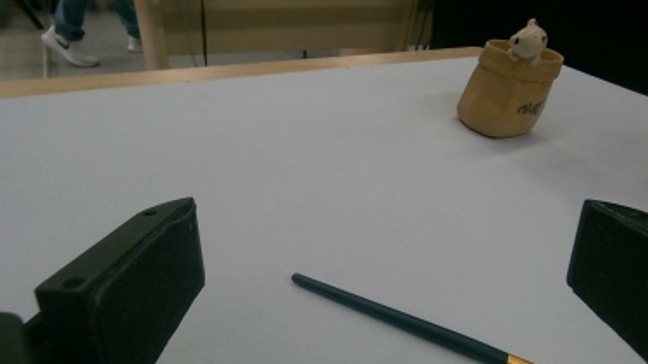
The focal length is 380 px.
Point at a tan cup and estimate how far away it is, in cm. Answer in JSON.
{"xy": [502, 102], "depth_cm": 35.0}
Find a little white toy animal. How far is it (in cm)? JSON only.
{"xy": [528, 42], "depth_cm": 31.2}
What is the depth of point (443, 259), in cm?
22.8
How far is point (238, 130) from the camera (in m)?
0.32
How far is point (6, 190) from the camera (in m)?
0.22
